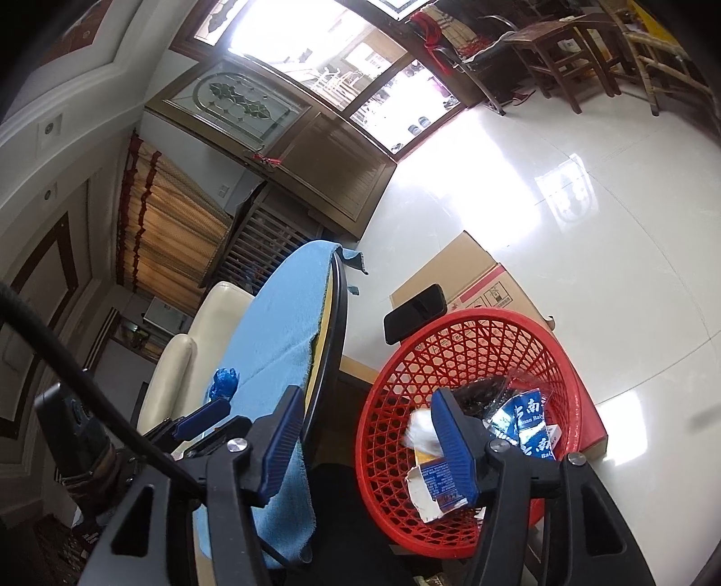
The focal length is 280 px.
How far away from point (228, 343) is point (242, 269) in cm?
170.1

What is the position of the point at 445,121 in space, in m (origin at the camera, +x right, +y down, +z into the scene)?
(0.752, -1.836, 2.046)

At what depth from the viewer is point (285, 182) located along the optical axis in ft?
5.627

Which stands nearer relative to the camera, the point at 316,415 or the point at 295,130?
the point at 316,415

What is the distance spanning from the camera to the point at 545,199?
88.5 centimetres

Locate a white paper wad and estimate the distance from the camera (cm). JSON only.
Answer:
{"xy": [421, 428], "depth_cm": 29.3}

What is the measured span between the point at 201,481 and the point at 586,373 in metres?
0.805

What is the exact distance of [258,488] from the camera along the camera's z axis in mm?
63

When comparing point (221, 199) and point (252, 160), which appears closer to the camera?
point (252, 160)

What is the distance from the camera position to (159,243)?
2.986 m

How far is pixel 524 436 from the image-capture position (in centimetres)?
21.5

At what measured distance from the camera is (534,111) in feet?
3.630

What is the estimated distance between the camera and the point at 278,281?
2.592ft

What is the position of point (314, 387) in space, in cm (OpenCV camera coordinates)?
(-6.3, 8.9, 33.7)

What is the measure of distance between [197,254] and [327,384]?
3.722 m

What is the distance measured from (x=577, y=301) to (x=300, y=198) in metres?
1.777

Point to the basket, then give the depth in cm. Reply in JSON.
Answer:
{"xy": [495, 315], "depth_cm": 24.4}

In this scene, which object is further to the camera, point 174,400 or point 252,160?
point 252,160

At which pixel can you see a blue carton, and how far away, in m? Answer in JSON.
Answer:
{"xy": [439, 485], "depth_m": 0.207}

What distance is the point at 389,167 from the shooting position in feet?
7.550
